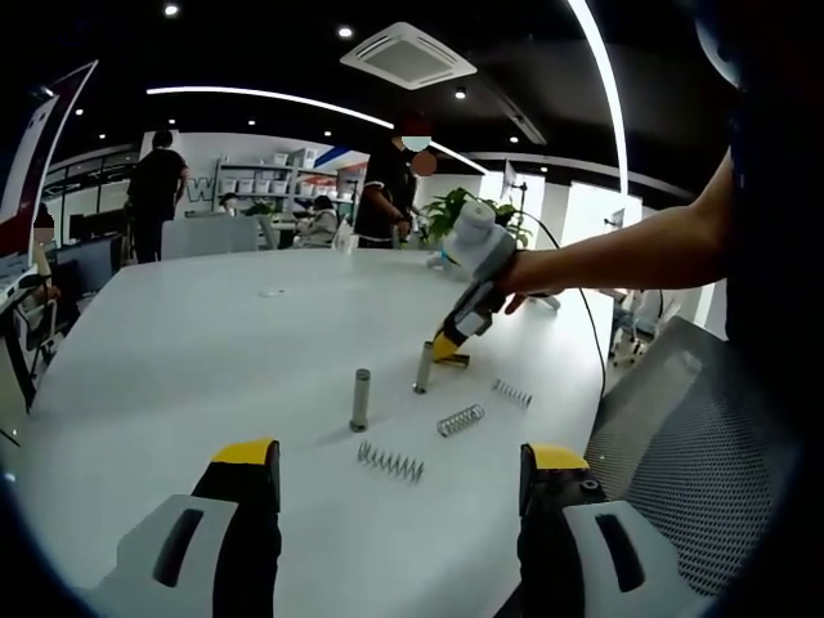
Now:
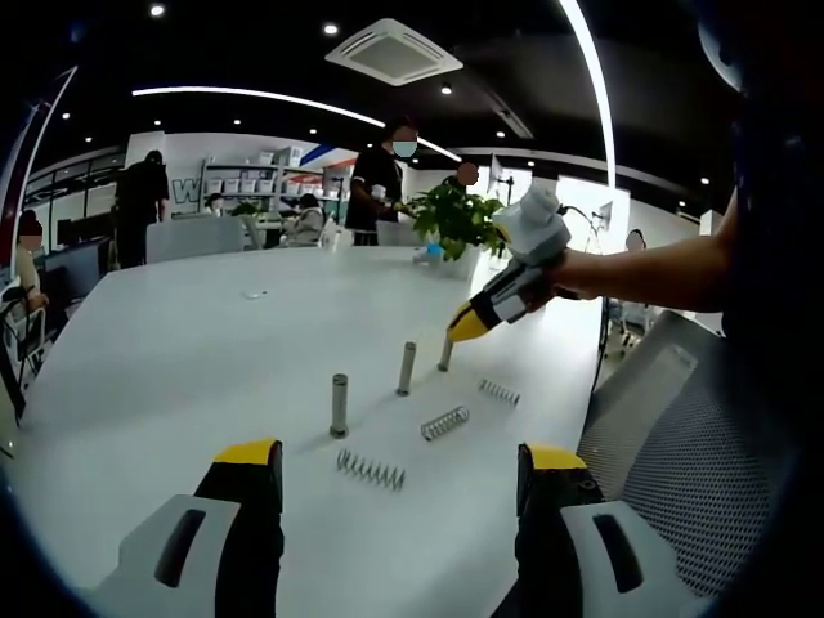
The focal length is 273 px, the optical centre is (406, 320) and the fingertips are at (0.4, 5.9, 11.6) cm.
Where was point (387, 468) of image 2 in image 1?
[407, 461]
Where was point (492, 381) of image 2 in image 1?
[505, 382]
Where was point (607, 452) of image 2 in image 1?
[614, 453]
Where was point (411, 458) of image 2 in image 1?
[428, 453]
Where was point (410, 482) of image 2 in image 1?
[426, 475]
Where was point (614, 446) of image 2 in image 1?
[621, 447]
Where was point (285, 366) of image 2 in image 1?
[303, 363]
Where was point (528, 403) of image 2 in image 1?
[540, 404]
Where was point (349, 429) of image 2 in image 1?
[369, 423]
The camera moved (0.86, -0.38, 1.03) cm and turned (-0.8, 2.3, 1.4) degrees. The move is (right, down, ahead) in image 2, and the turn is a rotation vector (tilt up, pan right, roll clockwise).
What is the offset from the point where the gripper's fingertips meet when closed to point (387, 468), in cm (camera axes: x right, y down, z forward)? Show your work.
In image 1: (407, 461)
Lens distortion: too large to triangulate
Depth by eye ≈ 19.0 cm
Right of the camera ≈ -1.5 cm
Down from the camera ≈ 11.6 cm
Offset = (right, down, depth) - fingertips = (-1.5, 11.6, 19.0) - (0.4, 5.9, 11.6) = (-1.9, 5.7, 7.4) cm
Between the fingers? no
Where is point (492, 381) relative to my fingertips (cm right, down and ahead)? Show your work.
In image 1: (505, 382)
Lens distortion: small
Without the rotation = (505, 382) rotated by (0.8, -2.3, -1.4) degrees = (494, 375)
Parallax in y = 375 - 381 = -6 px, too small to triangulate
Depth by eye ≈ 33.5 cm
Right of the camera ≈ 11.1 cm
Down from the camera ≈ 8.0 cm
Offset = (right, down, depth) - fingertips = (11.1, 8.0, 33.5) - (0.4, 5.9, 11.6) = (10.7, 2.1, 21.9) cm
Between the fingers? no
